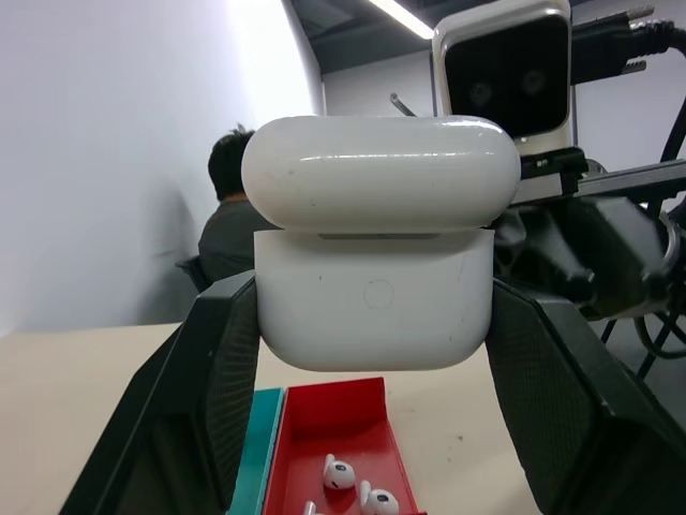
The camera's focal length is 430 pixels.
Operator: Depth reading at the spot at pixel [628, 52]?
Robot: 13.5 centimeters.
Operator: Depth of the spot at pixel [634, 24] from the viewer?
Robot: 13.3 centimeters.
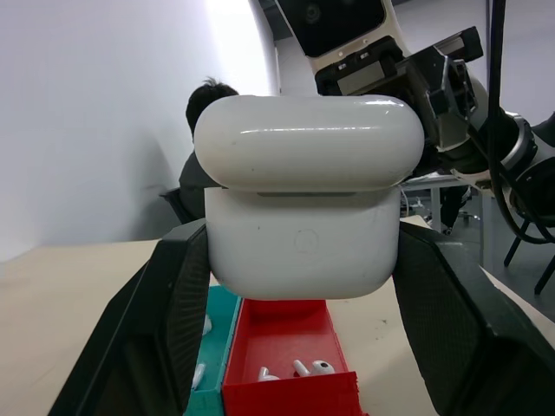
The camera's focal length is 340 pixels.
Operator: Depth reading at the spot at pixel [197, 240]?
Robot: 8.3 centimeters.
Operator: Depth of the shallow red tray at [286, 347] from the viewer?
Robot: 27.9 centimeters.
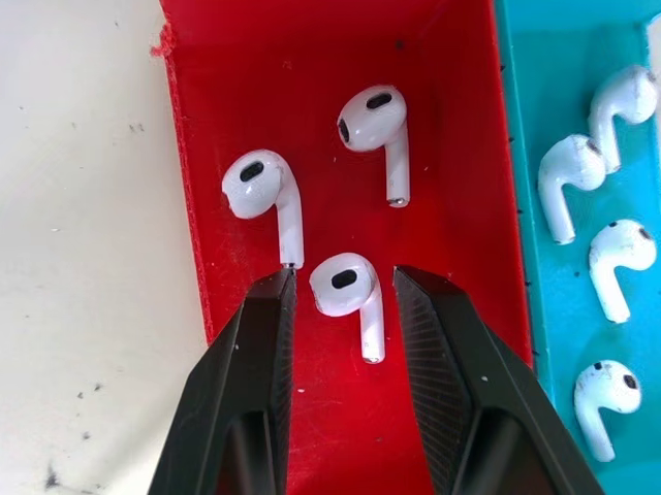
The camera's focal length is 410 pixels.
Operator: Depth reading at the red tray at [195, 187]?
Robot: 11.9 centimeters.
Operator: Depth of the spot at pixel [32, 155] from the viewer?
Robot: 11.7 centimeters.
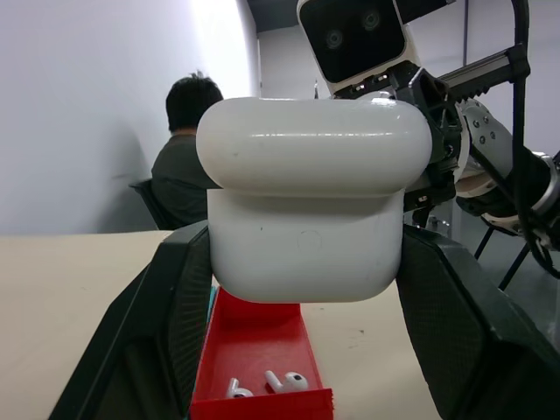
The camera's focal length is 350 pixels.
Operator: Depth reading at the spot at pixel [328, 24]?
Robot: 15.4 centimeters.
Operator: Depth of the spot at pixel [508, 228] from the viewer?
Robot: 28.5 centimeters.
